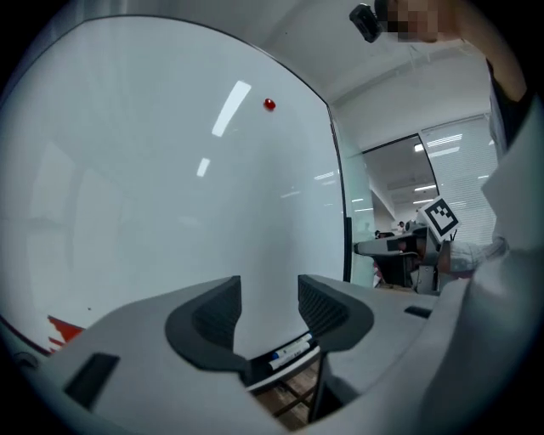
Q: What's the z-distance of point (260, 252) from the camera? Measure in inches. Return JSON.
A: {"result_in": 7.7}
Q: I want the one farther from the camera, point (158, 158) or point (329, 120). Return JSON.
A: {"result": "point (329, 120)"}
Q: is point (227, 250) more distant from the lens than point (378, 130)
Return JSON.
A: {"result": false}
Q: What is the depth value of point (356, 195)? Measure in inches. Return JSON.
A: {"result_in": 42.5}
